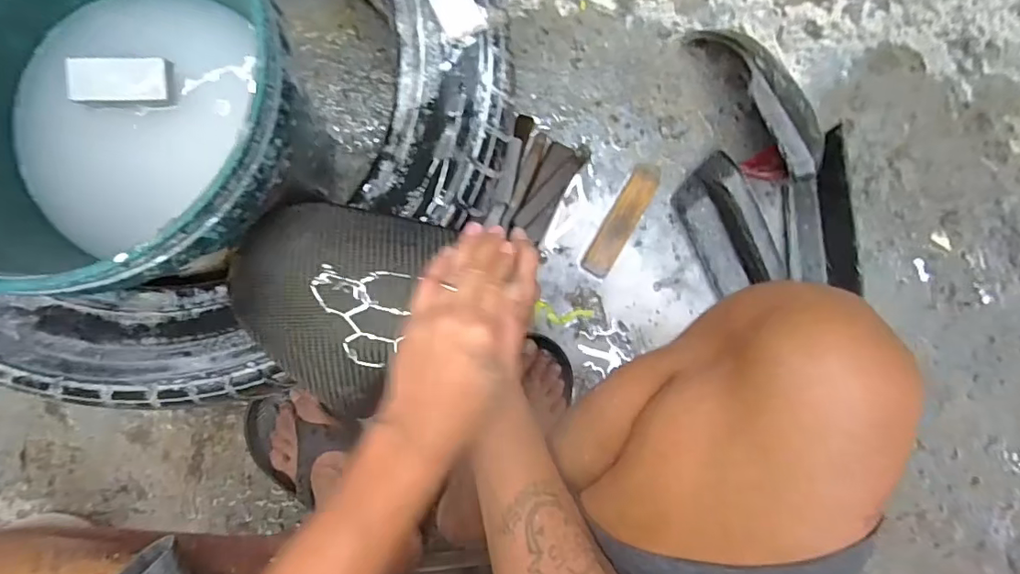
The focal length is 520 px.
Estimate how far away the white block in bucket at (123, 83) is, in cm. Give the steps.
Opposite edges: (65, 80), (170, 80)
True size ≈ 9.8 cm
Size in pixels = 170 - 65 = 105 px
Depth = focal length × true size / size in pixels = 520 × 9.8 / 105 = 48.5 cm
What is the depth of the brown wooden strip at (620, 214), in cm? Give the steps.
Opposite edges: (654, 164), (590, 274)
True size ≈ 16.9 cm
Size in pixels = √((654 - 590)² + (274 - 164)²) = 127 px
Depth = focal length × true size / size in pixels = 520 × 16.9 / 127 = 69.2 cm
